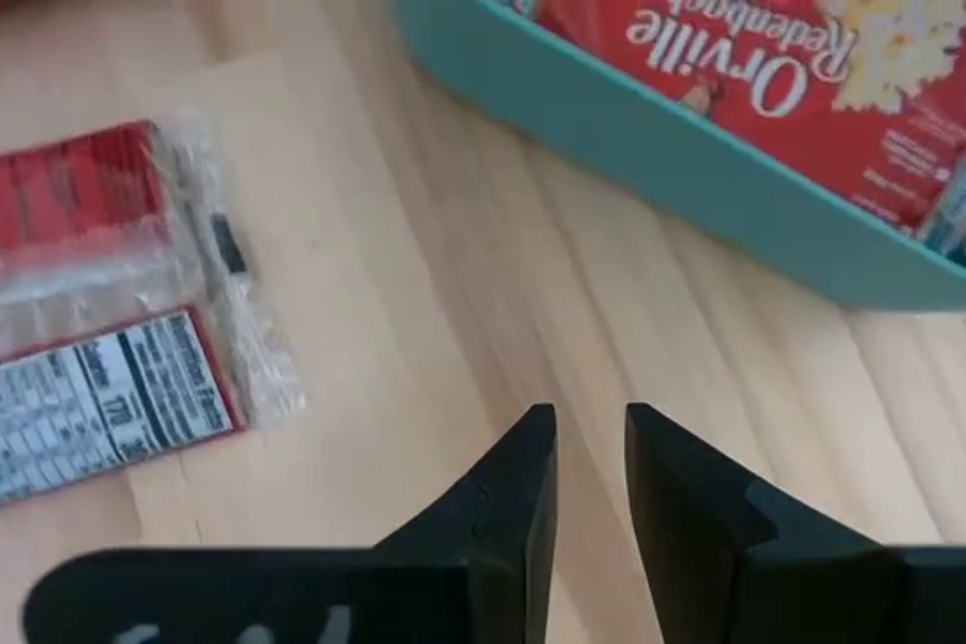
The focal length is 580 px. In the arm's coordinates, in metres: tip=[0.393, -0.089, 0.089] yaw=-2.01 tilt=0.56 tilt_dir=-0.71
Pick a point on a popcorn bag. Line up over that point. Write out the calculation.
Popcorn bag: pixel (135, 364)
Spot straight below the gripper: (526, 424)
Offset right in the image ≈ -0.120 m
Offset up in the image ≈ 0.016 m
Image right, in the arm's axes = (cos(yaw), sin(yaw)) = (cos(-2.01), sin(-2.01)) = (-0.425, -0.905)
Image up, in the arm's axes = (-sin(yaw), cos(yaw)) = (0.905, -0.425)
Move = offset right × image right + offset up × image up = -0.120 × (-0.425, -0.905) + 0.016 × (0.905, -0.425) = (0.065, 0.102) m
Target = tip + move = (0.393, -0.089) + (0.065, 0.102) = (0.458, 0.013) m
Length of the move = √(0.065² + 0.102²) = 0.121 m
Lined up to begin with (within 0.02 m)? 0.121 ≥ 0.02, so no
